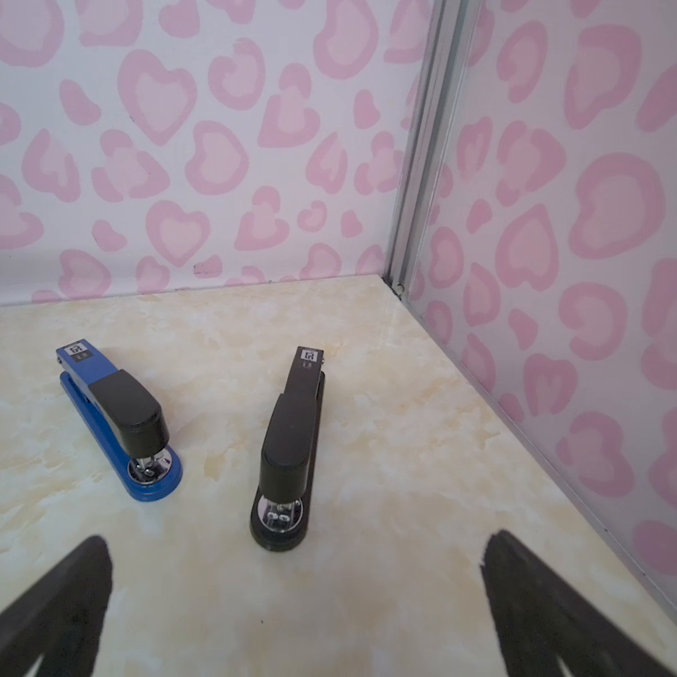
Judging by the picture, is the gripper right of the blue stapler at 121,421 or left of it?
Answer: Right.
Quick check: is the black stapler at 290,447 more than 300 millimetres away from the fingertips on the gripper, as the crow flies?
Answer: No.
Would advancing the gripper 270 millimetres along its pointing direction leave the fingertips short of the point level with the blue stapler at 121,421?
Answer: No.
